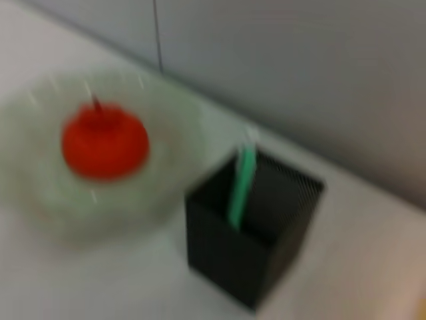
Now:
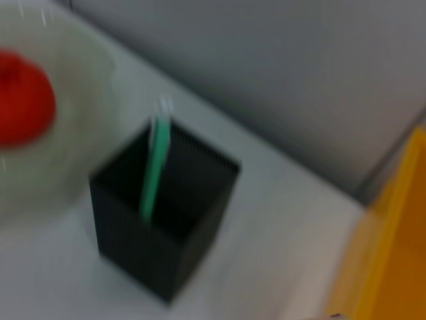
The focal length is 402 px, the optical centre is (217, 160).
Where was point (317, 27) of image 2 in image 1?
[392, 40]
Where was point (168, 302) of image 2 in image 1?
[254, 309]
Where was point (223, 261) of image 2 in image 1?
[307, 274]
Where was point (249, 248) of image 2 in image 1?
[333, 262]
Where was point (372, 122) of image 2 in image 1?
out of view
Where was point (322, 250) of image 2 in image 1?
[411, 266]
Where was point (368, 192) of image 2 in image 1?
out of view
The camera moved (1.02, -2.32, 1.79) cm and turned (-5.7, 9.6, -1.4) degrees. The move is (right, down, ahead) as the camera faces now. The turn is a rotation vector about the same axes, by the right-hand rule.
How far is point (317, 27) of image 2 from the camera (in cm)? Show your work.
Same point in image 1: (392, 40)
Lens distortion: small
Without the rotation = (392, 40) rotated by (5.7, -9.6, 1.4) degrees = (324, 7)
Parallax in y = 7 - 27 = -20 px
Pixels from centre = 7 - 160 = -153 px
Depth = (focal length * move down - pixels from centre * move ahead) / parallax = (402 * (-2.32) - (-153) * 1.79) / (-20) = (-932.64 - (-273.87)) / (-20) = -658.77 / (-20) = 32.9 cm
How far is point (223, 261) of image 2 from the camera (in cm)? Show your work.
Same point in image 1: (307, 274)
Lens distortion: small
Without the rotation = (307, 274) rotated by (5.7, -9.6, 1.4) degrees = (235, 231)
Parallax in y = 231 - 261 = -30 px
Pixels from centre = 231 - 160 = 71 px
Depth = (focal length * move down - pixels from centre * move ahead) / parallax = (402 * (-2.32) - 71 * 1.79) / (-30) = (-932.64 - 127.09) / (-30) = -1059.73 / (-30) = 35.3 cm
